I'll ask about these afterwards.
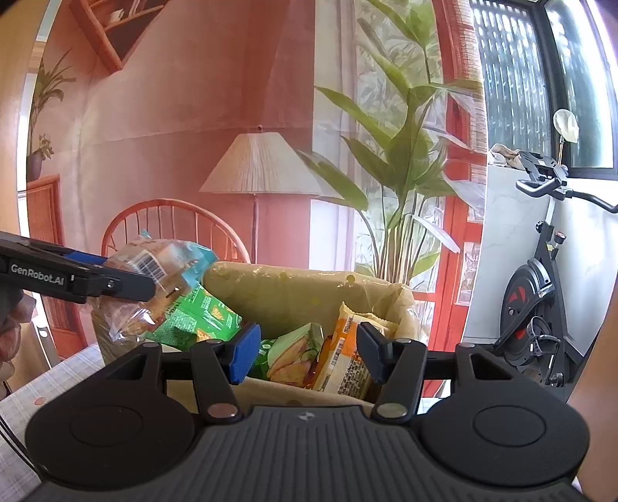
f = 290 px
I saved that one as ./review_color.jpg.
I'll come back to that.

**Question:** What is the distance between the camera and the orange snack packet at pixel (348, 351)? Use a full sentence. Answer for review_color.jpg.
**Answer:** The camera depth at the orange snack packet at pixel (348, 351) is 22.0 cm.

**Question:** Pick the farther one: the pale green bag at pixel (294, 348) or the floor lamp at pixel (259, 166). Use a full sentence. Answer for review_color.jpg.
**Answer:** From the camera's viewpoint, the farther of the pale green bag at pixel (294, 348) and the floor lamp at pixel (259, 166) is the floor lamp.

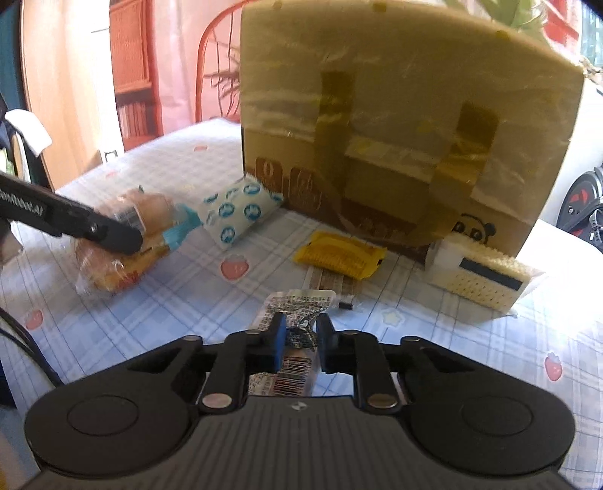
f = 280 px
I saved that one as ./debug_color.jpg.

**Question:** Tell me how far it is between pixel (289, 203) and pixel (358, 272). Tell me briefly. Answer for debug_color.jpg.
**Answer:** The estimated distance from pixel (358, 272) to pixel (289, 203) is 11.9 cm.

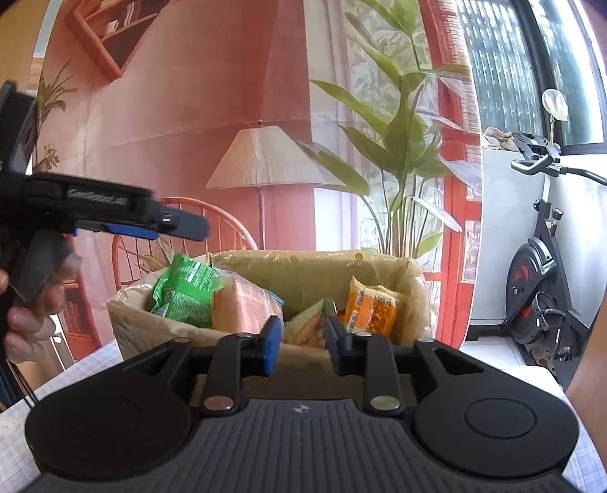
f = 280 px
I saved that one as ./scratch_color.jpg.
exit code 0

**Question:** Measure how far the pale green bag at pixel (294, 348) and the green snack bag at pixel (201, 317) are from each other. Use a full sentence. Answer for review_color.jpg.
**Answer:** Measured point to point, the pale green bag at pixel (294, 348) and the green snack bag at pixel (201, 317) are 10.8 cm apart.

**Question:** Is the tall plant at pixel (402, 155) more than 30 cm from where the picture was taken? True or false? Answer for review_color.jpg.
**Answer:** True

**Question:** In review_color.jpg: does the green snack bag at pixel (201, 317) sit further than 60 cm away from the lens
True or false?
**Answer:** False

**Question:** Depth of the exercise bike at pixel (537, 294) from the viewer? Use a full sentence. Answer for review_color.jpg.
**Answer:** The distance between the lens and the exercise bike at pixel (537, 294) is 88.9 cm.

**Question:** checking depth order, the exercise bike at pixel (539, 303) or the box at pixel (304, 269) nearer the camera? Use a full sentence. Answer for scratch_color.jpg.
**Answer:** Between the box at pixel (304, 269) and the exercise bike at pixel (539, 303), the nearer to the camera turns out to be the box.

